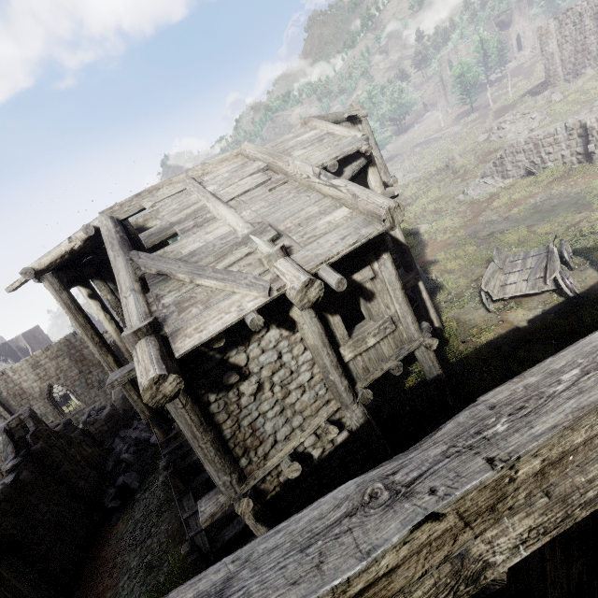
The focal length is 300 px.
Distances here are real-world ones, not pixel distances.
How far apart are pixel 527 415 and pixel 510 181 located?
2474 centimetres

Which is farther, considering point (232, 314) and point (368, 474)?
point (232, 314)

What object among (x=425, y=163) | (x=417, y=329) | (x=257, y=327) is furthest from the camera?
(x=425, y=163)

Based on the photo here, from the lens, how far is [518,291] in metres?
9.48

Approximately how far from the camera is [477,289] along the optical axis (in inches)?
468

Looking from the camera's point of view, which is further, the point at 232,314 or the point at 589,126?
the point at 589,126

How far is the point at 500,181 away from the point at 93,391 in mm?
36632

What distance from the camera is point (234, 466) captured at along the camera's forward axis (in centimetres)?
534

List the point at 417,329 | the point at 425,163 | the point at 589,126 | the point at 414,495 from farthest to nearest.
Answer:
the point at 425,163, the point at 589,126, the point at 417,329, the point at 414,495

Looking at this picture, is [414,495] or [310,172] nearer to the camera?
[414,495]

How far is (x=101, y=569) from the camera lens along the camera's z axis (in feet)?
34.8

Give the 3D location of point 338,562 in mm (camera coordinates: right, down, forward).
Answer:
(187, 1243, 1408)

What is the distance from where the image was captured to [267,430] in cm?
559

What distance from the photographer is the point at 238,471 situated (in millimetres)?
5379

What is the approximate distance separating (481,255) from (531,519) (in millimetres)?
15594

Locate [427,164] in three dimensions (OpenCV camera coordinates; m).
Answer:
(16.10, -16.80, 37.47)

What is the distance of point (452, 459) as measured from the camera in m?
1.59

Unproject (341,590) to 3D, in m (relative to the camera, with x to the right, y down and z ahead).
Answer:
(0.19, 1.34, 1.37)

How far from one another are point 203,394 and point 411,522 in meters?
4.35

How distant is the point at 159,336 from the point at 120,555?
11312 millimetres

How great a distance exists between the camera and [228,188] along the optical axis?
7.80m

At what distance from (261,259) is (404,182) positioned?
35.8m

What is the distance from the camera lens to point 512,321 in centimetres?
966
